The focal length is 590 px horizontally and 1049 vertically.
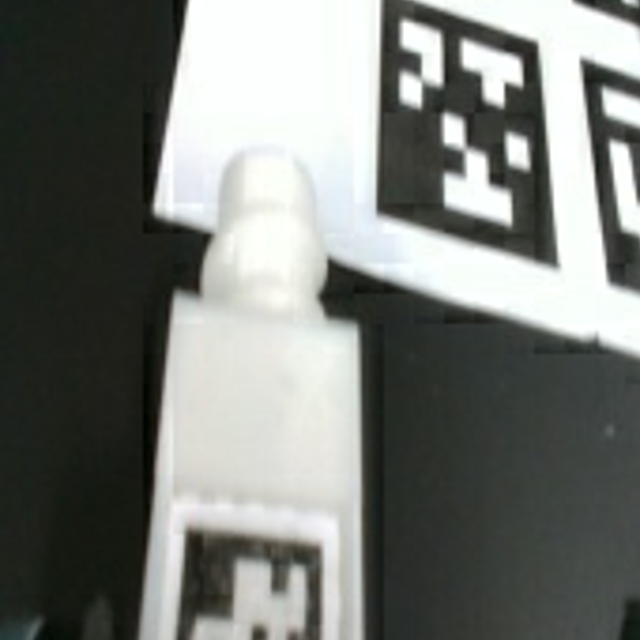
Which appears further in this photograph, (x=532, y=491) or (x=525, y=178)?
(x=525, y=178)

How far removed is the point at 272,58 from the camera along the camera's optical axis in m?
0.156

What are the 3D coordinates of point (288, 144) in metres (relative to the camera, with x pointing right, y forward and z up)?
(-0.008, 0.148, 0.024)

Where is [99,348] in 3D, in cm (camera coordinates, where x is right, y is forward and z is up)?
(-4.5, 12.2, -0.3)

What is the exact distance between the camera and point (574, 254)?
152mm

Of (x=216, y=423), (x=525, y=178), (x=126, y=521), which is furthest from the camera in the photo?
(x=525, y=178)

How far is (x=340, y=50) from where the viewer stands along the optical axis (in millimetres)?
161

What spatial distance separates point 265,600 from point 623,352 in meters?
0.105

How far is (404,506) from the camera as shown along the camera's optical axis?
0.122 m

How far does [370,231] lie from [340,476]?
2.39 inches

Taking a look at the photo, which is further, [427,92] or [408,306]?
[427,92]

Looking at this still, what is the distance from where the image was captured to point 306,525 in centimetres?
8.5

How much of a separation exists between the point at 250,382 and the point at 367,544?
0.039 meters

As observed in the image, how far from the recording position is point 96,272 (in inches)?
5.02

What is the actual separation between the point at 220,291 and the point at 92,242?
0.041m

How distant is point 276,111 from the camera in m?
0.150

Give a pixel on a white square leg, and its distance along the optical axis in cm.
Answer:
(261,461), 8.7 cm

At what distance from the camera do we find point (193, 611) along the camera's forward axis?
79 millimetres

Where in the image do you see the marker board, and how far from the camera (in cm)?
(506,103), 16.6 cm
